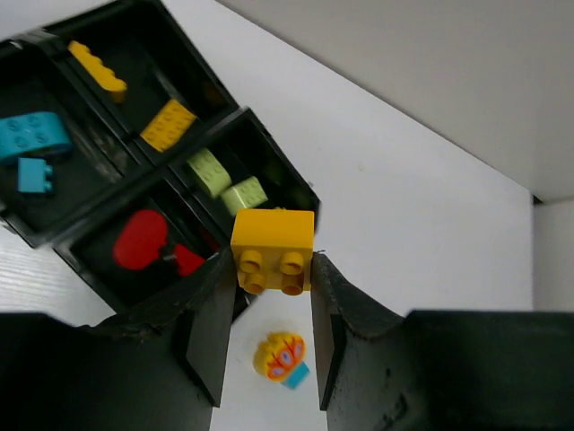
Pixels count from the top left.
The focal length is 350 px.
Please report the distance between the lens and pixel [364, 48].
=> approx. 52.4 cm
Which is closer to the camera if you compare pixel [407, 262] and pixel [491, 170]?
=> pixel [407, 262]
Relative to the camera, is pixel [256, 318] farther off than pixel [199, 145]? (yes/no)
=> yes
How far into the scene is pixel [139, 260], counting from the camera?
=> approx. 35.4 cm
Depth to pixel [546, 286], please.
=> approx. 79.7 cm
